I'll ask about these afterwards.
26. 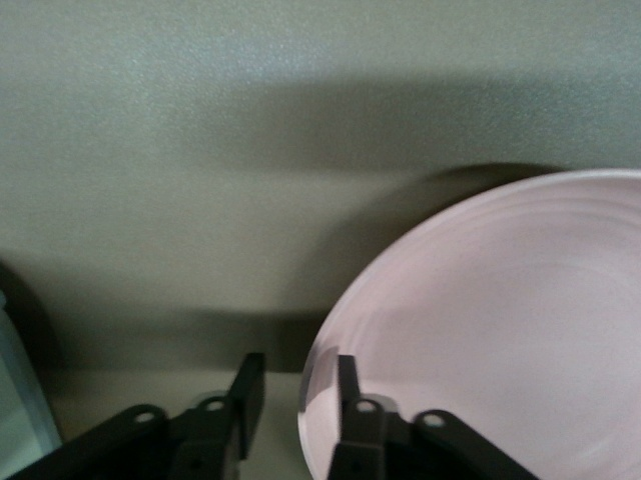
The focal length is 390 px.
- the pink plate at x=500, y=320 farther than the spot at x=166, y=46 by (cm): 3.3
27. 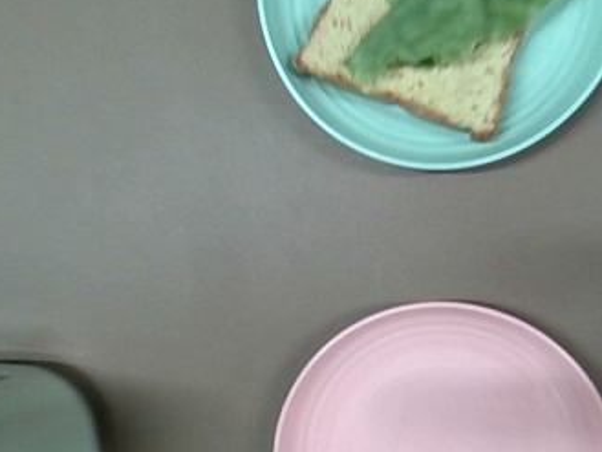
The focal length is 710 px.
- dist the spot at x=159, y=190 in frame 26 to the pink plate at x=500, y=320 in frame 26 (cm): 14.7
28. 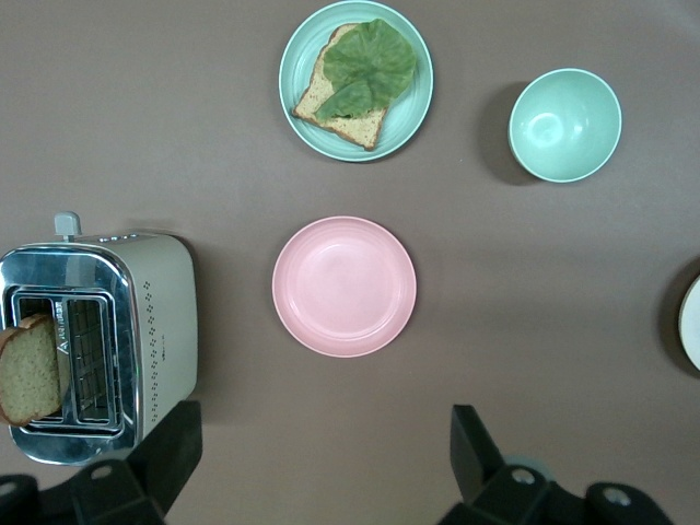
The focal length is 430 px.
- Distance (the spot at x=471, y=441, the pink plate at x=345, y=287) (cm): 48.3
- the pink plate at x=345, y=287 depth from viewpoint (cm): 60.5
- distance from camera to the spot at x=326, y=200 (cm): 58.9
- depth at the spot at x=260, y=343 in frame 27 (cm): 43.3
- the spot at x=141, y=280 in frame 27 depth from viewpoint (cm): 44.8
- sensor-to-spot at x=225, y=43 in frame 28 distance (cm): 56.2
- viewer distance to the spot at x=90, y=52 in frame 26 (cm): 13.0
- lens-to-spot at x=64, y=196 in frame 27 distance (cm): 45.7
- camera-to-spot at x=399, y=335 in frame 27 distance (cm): 41.2
